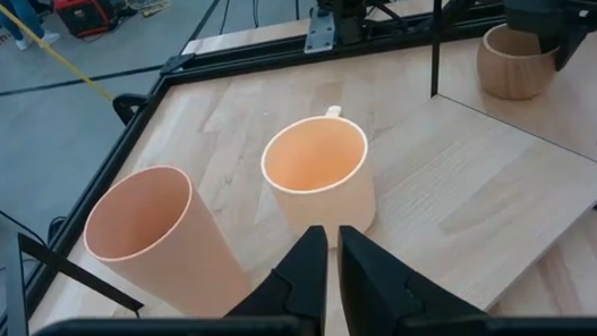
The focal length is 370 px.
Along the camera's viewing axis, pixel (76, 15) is 3.726 m out.
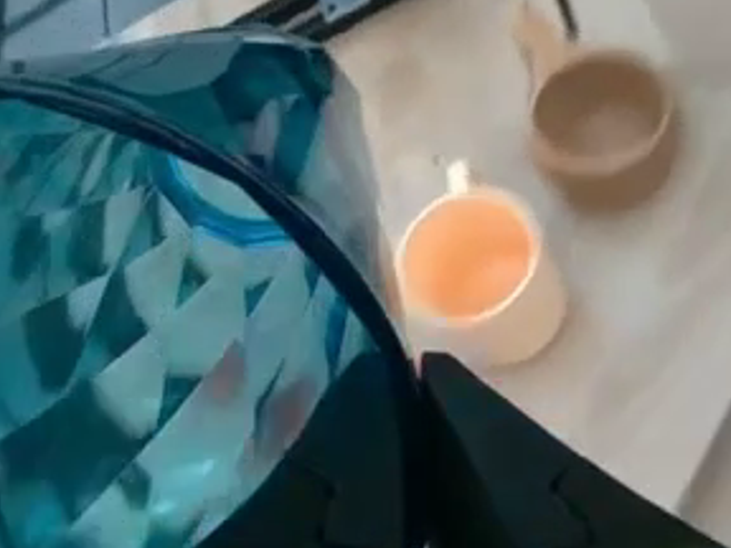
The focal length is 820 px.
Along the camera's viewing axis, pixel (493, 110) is 0.690 m out.
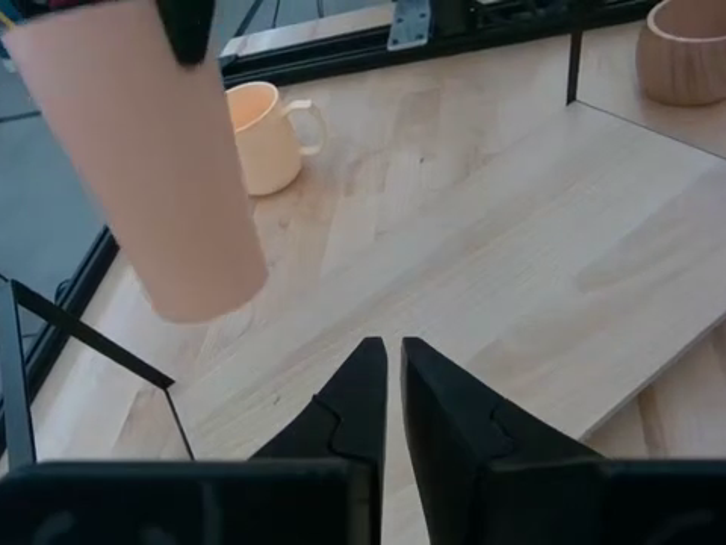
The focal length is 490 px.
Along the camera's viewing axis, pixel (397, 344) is 0.316 m out.
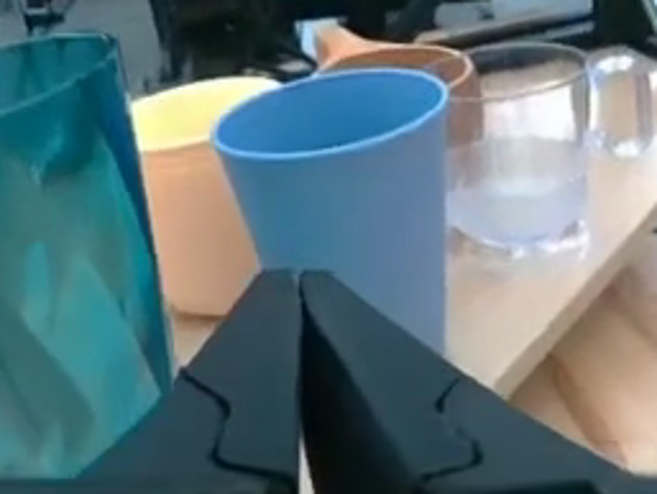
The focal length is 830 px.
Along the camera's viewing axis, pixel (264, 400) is 0.071 m out.
